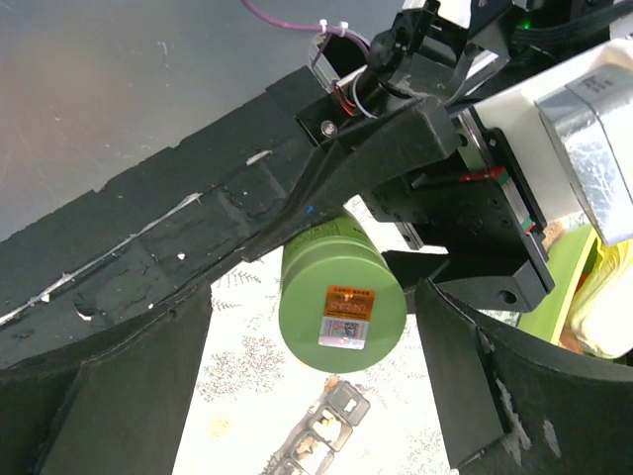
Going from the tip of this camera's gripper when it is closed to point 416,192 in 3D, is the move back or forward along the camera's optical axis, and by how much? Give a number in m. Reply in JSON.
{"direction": "forward", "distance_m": 0.041}

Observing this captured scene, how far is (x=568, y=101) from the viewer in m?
0.11

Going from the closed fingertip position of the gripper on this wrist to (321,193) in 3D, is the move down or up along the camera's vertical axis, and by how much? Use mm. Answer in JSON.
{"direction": "up", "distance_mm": 41}

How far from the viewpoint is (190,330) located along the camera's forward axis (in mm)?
127

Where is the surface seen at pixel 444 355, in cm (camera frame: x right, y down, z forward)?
(3.9, 3.5, 11.8)

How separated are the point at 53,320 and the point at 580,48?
0.40 metres

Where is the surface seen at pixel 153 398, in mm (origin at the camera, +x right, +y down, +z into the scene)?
(-42, 40, 99)

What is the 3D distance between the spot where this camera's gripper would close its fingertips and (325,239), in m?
0.02

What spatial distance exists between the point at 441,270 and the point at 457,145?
68 millimetres

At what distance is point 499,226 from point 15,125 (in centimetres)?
39.3

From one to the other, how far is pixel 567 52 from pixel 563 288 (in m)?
0.34

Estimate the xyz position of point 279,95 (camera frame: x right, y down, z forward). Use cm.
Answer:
(-4.2, -16.2, 43.0)

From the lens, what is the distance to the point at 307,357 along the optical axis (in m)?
0.15

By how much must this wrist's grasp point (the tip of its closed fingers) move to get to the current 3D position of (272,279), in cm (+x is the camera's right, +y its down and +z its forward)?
(-4.3, 1.9, 24.0)

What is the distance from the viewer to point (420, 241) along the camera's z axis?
232mm

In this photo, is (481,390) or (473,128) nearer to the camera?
(481,390)

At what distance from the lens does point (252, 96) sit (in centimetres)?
41.9

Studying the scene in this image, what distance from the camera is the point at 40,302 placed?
31.8 centimetres

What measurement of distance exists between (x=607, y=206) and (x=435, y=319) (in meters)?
0.06

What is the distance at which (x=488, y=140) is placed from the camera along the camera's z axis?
153 millimetres

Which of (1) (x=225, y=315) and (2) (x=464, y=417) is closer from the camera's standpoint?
(2) (x=464, y=417)

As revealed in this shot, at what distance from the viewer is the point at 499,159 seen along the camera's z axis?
0.15m

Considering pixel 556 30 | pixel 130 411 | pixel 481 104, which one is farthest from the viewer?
pixel 556 30

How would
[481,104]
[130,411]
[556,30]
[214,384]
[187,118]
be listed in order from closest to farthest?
[130,411]
[481,104]
[556,30]
[214,384]
[187,118]

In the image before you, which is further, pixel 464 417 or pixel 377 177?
pixel 377 177

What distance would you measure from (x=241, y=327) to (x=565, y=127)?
1.057 feet

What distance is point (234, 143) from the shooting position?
0.40m
